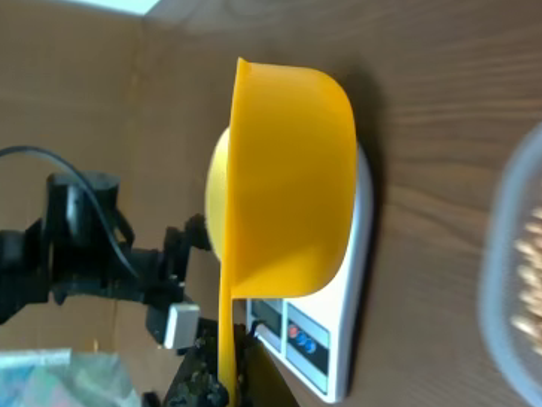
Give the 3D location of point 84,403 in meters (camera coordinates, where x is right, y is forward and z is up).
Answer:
(-0.483, 1.189, -0.516)

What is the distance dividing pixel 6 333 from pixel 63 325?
0.426 feet

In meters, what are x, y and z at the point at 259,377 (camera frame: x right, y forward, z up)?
(-0.002, 0.080, -0.029)

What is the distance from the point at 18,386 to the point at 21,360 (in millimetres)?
73

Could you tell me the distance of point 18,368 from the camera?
1.104 metres

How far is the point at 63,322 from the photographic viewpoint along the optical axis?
3.692 feet

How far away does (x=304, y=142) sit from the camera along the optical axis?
113 mm

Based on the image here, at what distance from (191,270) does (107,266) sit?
9.72 inches

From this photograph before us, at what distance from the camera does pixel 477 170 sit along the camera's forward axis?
30.3 cm

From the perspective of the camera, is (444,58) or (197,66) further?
(197,66)

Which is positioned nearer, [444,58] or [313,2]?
[444,58]

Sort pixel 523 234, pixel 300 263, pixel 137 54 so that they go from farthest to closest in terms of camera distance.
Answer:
pixel 137 54, pixel 523 234, pixel 300 263

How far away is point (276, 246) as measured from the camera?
0.361 ft

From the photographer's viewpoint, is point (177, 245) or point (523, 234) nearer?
point (523, 234)

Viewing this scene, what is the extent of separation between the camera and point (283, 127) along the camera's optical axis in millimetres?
112

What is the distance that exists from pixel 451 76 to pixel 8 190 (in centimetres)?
97.9

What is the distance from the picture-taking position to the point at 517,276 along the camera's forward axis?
20.1 centimetres

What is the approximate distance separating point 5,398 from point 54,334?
195 millimetres

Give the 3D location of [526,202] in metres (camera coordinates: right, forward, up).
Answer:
(0.098, 0.200, 0.000)

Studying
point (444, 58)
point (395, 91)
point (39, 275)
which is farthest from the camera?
point (39, 275)

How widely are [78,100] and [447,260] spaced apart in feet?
3.136

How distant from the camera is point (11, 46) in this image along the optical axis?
97.1cm

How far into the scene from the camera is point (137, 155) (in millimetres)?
1045
